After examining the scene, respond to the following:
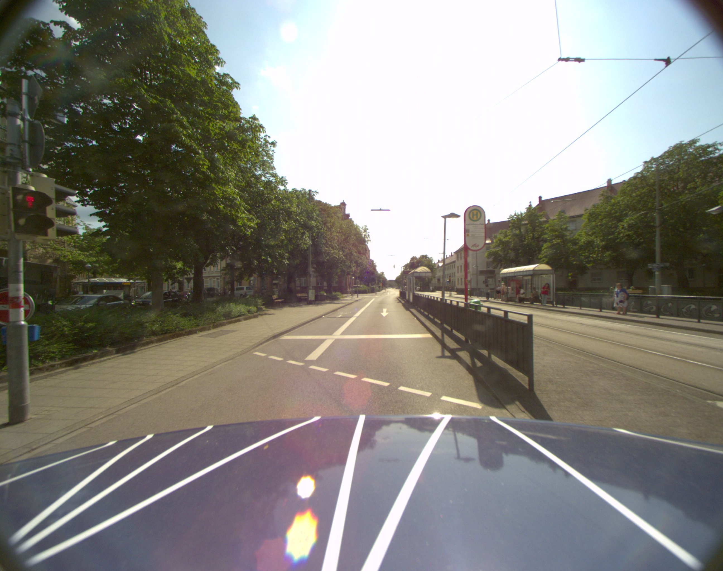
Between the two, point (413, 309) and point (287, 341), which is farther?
point (413, 309)

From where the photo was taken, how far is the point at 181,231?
39.8 feet

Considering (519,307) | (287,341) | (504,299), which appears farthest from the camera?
(504,299)

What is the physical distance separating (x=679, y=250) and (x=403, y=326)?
2574 cm

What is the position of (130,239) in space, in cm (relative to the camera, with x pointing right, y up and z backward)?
(-798, 169, -873)

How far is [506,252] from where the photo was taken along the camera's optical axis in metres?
44.0

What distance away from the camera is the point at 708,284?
104 ft

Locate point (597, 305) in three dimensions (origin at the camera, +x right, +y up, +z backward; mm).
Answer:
(12980, -957, -14071)

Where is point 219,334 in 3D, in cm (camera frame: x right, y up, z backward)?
(-500, -162, -882)

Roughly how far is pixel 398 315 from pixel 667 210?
2343cm

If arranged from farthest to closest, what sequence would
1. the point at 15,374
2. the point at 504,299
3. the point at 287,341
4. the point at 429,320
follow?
1. the point at 504,299
2. the point at 429,320
3. the point at 287,341
4. the point at 15,374

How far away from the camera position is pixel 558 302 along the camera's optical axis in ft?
56.5

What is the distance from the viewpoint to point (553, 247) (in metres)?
33.5

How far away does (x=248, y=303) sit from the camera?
1447cm

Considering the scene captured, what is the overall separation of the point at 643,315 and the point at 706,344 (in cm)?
573

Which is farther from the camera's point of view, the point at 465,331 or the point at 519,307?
the point at 519,307

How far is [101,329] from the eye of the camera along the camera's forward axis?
5824 mm

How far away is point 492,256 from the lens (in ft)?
150

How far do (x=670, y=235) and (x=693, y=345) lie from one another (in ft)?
68.2

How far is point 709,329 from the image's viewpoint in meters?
8.72

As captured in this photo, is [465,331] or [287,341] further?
[287,341]

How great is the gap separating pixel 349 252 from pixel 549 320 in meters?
22.7

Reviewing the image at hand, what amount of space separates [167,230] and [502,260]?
4828cm
